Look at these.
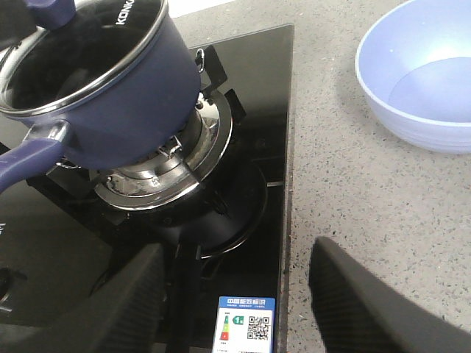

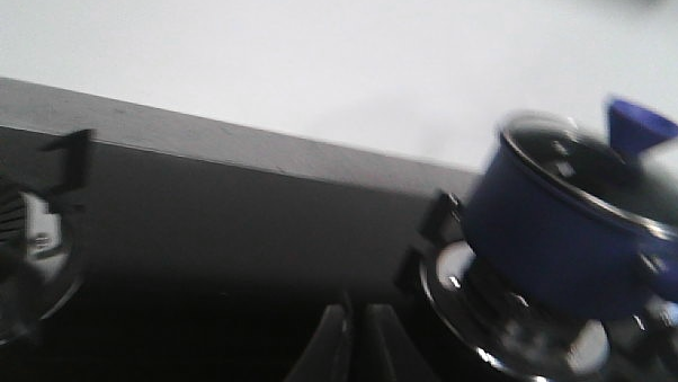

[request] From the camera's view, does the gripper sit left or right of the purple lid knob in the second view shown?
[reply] left
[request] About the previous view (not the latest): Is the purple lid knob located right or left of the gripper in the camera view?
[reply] left
